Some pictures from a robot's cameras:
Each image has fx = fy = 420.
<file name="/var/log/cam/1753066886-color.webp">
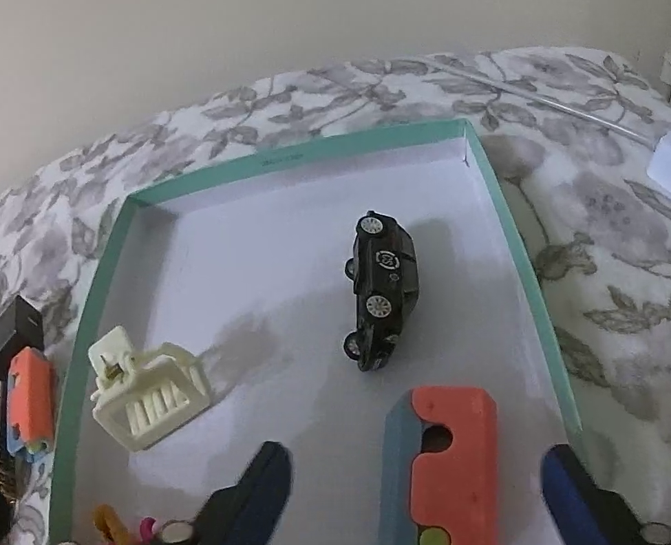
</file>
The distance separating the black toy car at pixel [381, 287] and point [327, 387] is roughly 5.1 cm.
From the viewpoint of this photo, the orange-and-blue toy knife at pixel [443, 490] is 12.5 cm away.
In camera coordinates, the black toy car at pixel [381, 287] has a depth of 16.8 cm.
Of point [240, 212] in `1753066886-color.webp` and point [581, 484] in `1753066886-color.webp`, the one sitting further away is point [240, 212] in `1753066886-color.webp`.
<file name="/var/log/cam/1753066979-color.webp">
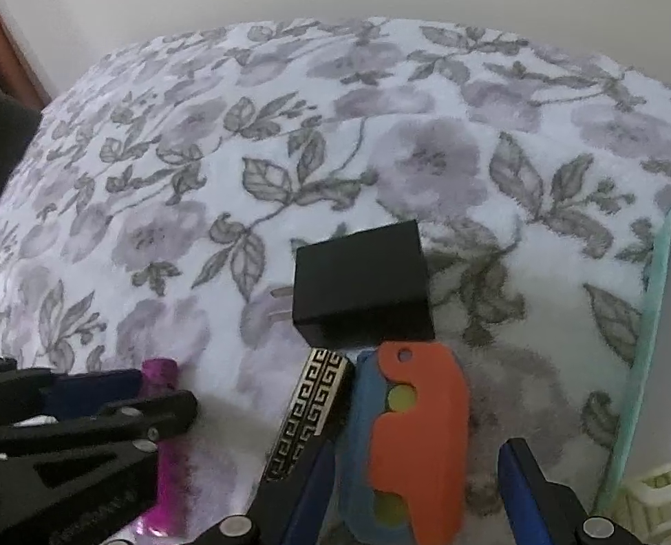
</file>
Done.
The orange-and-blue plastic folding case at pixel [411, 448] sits 12.3 cm from the camera.
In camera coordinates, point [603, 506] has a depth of 9.2 cm.
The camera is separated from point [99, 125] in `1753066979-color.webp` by 40.0 cm.
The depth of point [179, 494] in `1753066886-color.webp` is 16.5 cm.
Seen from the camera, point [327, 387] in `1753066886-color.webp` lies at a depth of 18.1 cm.
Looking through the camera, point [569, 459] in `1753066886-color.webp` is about 8.6 cm away.
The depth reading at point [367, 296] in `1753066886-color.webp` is 16.6 cm.
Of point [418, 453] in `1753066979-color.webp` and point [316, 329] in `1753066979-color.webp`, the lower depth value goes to point [418, 453] in `1753066979-color.webp`.
